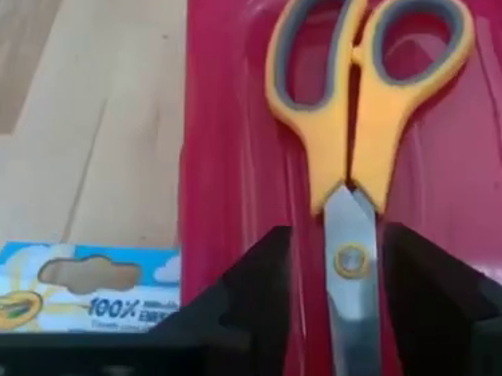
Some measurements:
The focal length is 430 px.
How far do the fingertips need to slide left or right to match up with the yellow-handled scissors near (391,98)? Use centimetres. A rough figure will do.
Looks like 3 centimetres right.
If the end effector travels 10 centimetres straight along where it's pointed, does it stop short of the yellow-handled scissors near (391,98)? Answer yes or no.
no
